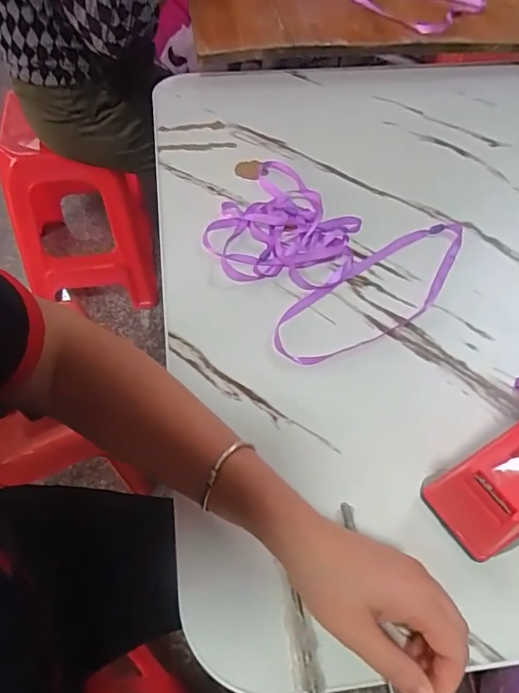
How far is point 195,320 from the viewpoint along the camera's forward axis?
470 millimetres

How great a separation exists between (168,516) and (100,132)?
81.8 cm

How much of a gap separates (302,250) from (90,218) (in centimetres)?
141.0

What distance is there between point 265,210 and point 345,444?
0.293m

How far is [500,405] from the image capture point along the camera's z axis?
0.430 meters

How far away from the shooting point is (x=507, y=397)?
1.427 feet

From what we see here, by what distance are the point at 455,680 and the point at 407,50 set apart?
0.860 m

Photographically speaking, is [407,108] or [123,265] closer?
[407,108]

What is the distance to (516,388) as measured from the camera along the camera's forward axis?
1.454 feet

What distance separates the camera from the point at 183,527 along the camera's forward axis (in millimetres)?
343

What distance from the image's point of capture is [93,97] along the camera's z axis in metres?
0.936

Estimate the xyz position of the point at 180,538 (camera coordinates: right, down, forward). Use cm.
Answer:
(-5.8, 14.0, 34.0)

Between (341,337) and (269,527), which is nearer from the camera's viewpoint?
(269,527)

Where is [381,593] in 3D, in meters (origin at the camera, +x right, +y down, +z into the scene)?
(0.067, 0.136, 0.261)

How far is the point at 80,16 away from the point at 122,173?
1.177 feet

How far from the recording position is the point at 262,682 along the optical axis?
290mm

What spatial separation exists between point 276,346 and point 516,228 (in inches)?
14.42

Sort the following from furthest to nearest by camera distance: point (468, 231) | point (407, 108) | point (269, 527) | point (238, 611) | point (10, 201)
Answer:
point (10, 201) > point (407, 108) > point (468, 231) > point (238, 611) > point (269, 527)

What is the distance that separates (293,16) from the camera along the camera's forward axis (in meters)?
0.809

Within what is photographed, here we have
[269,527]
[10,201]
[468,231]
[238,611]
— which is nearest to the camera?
[269,527]

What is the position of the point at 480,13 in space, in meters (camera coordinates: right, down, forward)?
(0.362, -0.545, 0.840)

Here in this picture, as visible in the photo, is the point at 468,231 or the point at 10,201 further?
the point at 10,201

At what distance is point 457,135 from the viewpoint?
70.7 cm
